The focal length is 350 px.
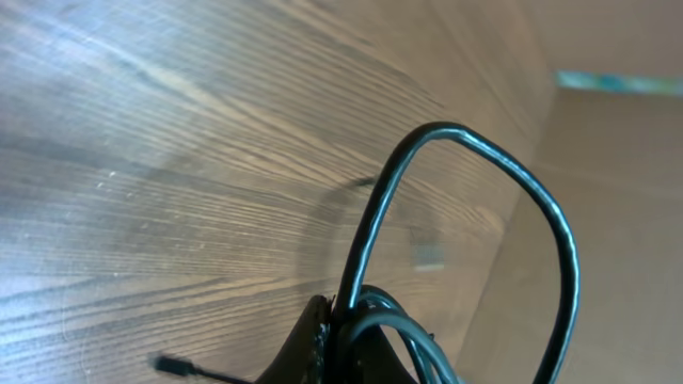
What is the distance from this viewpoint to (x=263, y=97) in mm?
312

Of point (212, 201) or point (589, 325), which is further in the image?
point (589, 325)

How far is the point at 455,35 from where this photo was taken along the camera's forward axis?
0.499 meters

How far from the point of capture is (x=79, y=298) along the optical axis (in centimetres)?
25.4

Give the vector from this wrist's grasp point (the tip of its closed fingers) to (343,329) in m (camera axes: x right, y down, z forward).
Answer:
(0.001, -0.004, -0.020)

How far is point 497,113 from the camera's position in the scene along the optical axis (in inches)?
26.53

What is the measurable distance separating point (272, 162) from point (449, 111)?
12.96 inches

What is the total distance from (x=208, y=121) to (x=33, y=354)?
0.209 m

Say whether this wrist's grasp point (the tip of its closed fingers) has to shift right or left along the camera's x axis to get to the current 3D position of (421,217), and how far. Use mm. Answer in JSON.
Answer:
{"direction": "right", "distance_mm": 131}

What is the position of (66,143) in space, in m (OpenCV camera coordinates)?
(-0.179, -0.032, 0.223)

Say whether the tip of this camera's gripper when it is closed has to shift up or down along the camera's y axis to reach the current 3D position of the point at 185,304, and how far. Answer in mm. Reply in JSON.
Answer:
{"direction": "down", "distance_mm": 69}

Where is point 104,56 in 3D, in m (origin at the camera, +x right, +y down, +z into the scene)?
(-0.155, -0.089, 0.224)

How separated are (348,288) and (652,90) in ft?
3.288

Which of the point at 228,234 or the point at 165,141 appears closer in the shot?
the point at 165,141

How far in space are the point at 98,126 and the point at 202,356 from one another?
0.240 m

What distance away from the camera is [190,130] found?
0.905 feet

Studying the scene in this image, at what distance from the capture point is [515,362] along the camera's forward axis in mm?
851

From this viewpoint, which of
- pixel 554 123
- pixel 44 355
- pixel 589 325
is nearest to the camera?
pixel 44 355

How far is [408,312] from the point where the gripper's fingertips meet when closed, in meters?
0.597

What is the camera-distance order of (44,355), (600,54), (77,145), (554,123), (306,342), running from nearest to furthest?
(306,342), (77,145), (44,355), (600,54), (554,123)

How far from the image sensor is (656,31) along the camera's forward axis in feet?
1.960

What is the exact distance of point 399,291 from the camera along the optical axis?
0.600 m

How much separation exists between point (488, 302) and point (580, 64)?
61.3 centimetres

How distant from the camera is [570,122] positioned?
86.3 cm

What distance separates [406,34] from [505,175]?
0.501 metres

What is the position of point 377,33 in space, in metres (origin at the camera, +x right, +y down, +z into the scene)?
(0.039, -0.180, 0.389)
